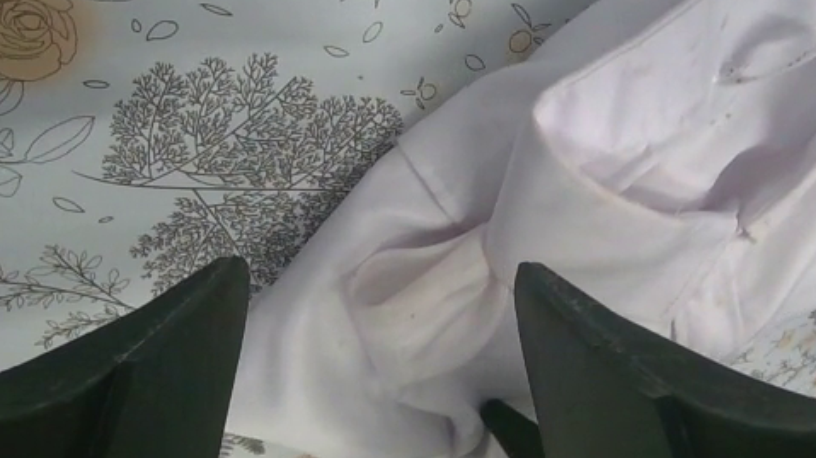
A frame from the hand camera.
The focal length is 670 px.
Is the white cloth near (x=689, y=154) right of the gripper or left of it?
right
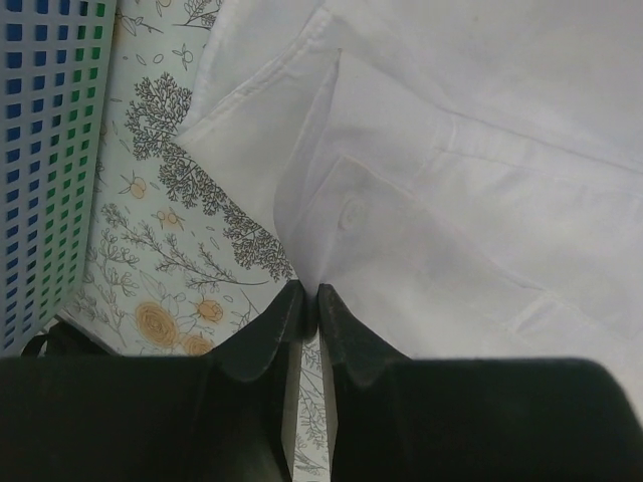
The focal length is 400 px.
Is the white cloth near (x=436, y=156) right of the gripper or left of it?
right
